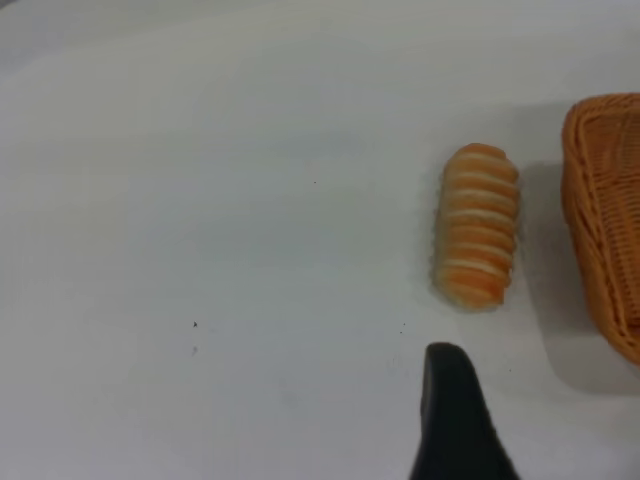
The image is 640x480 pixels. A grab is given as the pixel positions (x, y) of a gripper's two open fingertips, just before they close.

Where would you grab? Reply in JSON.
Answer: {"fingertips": [[425, 219], [523, 236]]}

